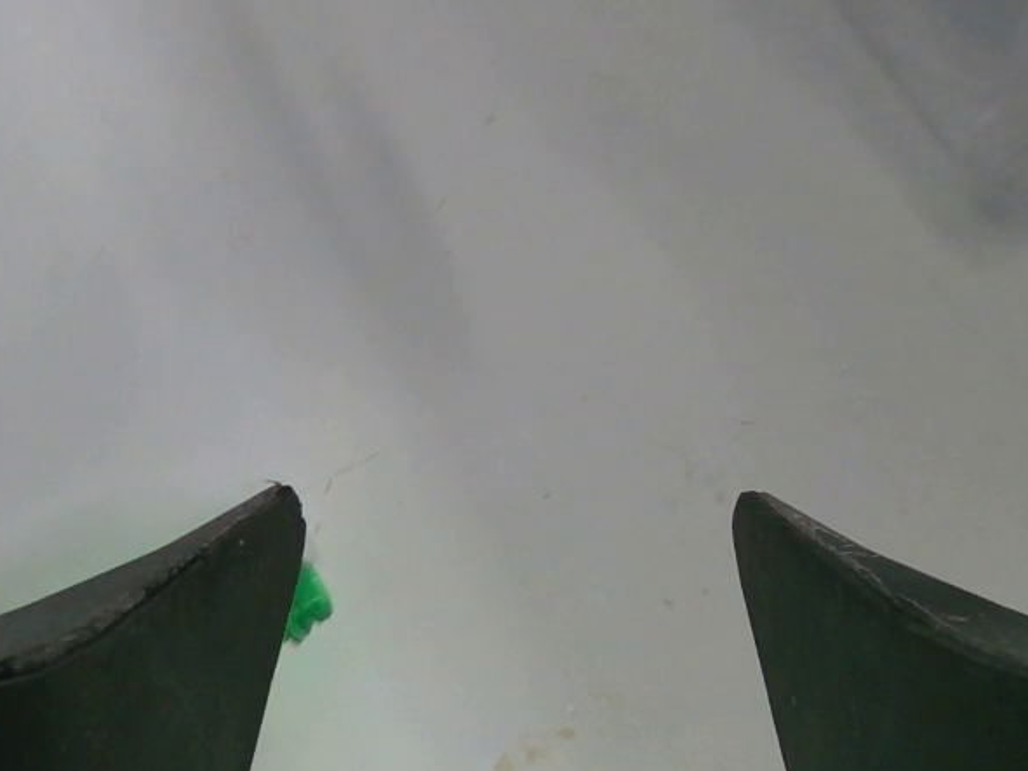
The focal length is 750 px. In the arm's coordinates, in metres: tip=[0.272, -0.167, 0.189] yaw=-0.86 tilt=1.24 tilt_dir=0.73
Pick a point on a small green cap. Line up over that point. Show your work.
Small green cap: pixel (310, 610)
Spot straight below the gripper: (537, 608)
Error right in the image ≈ -0.088 m
Error up in the image ≈ -0.004 m
Image right, in the arm's axes = (cos(yaw), sin(yaw)) = (cos(-0.86), sin(-0.86)) = (0.652, -0.758)
Image up, in the arm's axes = (-sin(yaw), cos(yaw)) = (0.758, 0.652)
Move = error right × image right + error up × image up = -0.088 × (0.652, -0.758) + (-0.004) × (0.758, 0.652) = (-0.060, 0.064) m
New position = tip + move = (0.272, -0.167) + (-0.060, 0.064) = (0.212, -0.103) m
Distance to move = √((-0.060)² + 0.064²) = 0.088 m
Already lined up (within 0.02 m)? 0.088 ≥ 0.02, so no
